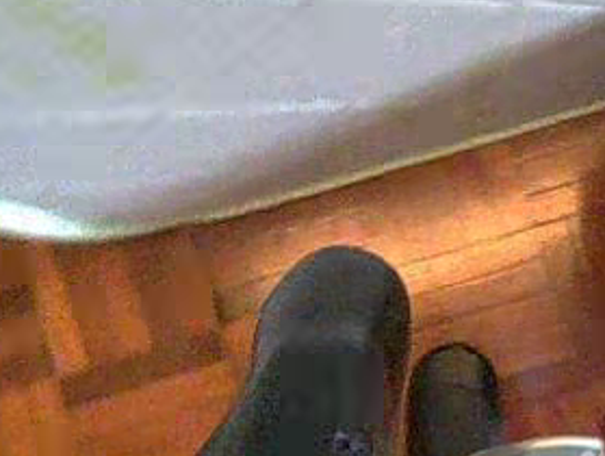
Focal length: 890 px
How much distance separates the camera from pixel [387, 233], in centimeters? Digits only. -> 61.7
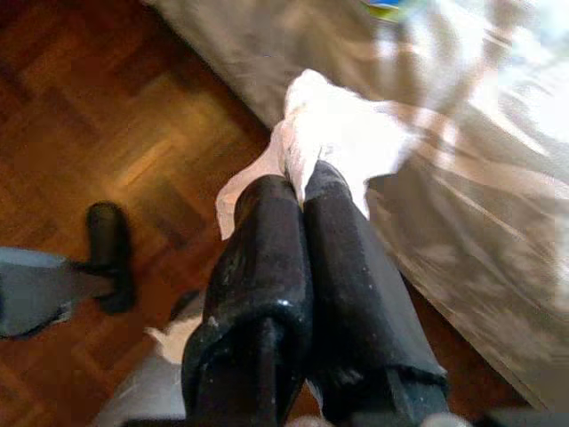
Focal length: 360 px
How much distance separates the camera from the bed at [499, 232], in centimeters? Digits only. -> 22.7
